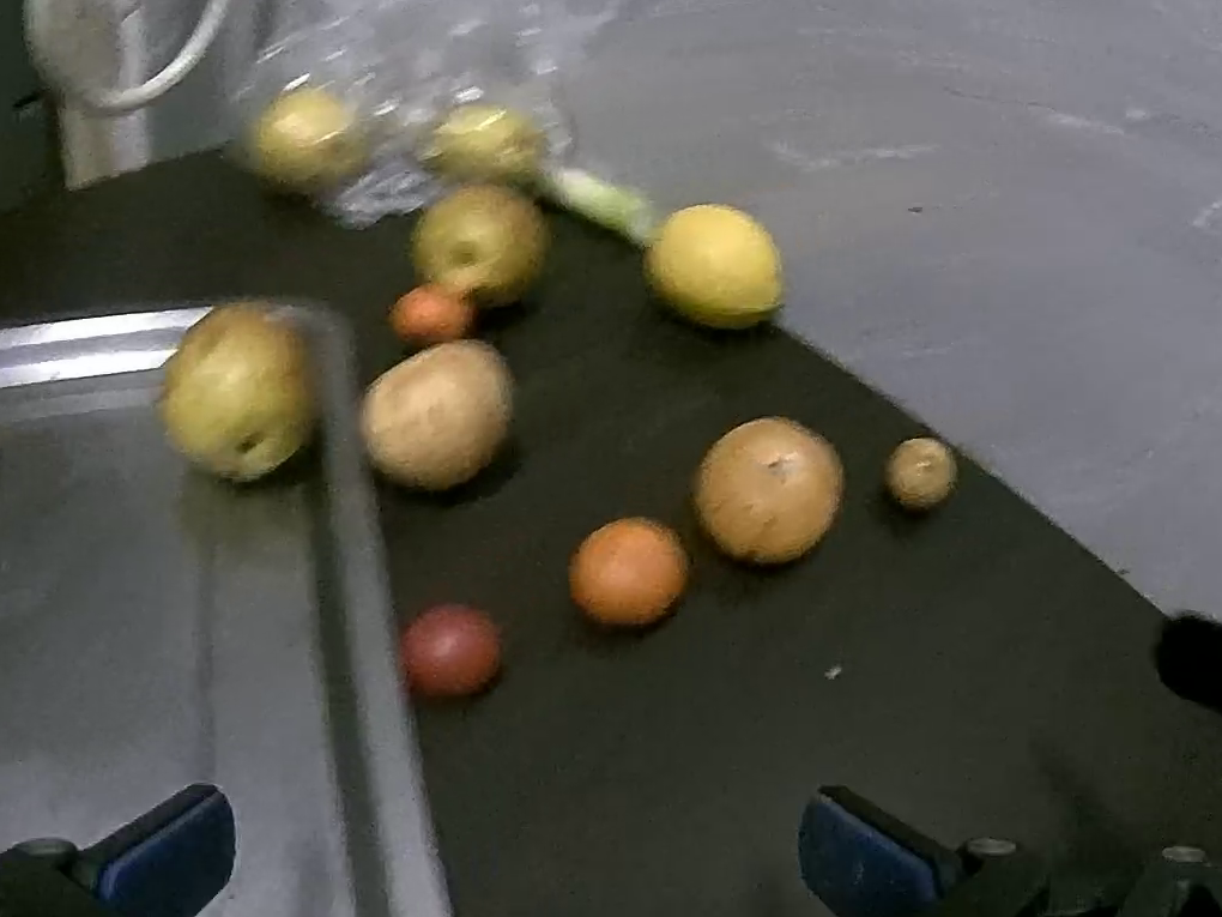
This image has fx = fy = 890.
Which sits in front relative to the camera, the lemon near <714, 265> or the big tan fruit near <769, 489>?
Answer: The big tan fruit is nearer.
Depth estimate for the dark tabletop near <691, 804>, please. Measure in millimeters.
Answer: Close to 231 millimeters.
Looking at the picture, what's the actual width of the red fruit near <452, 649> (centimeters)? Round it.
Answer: Something like 3 centimeters.
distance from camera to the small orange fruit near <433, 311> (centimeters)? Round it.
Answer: Roughly 33 centimeters.
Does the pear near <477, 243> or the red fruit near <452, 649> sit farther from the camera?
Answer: That would be the pear.
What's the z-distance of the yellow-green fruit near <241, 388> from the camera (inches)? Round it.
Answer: Somewhere near 10 inches.
